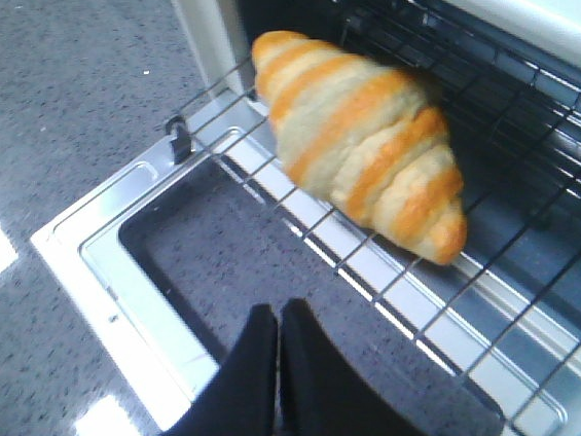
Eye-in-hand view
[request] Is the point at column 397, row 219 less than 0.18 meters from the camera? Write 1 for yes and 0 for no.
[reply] 0
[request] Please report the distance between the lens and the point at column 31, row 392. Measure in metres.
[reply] 0.286 meters
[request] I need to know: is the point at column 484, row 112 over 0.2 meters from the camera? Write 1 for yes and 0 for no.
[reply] 1
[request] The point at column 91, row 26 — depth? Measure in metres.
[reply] 0.446 meters
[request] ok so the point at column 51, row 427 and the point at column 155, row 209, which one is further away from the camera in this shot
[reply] the point at column 155, row 209
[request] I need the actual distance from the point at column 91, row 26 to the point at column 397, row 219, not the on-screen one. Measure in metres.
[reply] 0.363 meters
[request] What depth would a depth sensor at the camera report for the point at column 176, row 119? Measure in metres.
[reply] 0.287 meters
